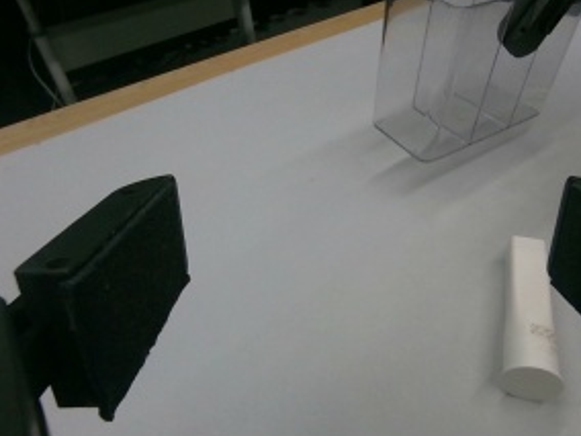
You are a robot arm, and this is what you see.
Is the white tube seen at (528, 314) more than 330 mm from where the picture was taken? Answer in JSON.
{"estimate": false}
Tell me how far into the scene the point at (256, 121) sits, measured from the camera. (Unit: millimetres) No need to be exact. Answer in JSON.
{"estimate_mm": 413}
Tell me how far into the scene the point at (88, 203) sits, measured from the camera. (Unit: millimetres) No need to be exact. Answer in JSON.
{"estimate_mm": 350}
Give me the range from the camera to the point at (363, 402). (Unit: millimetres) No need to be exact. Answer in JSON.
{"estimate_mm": 207}
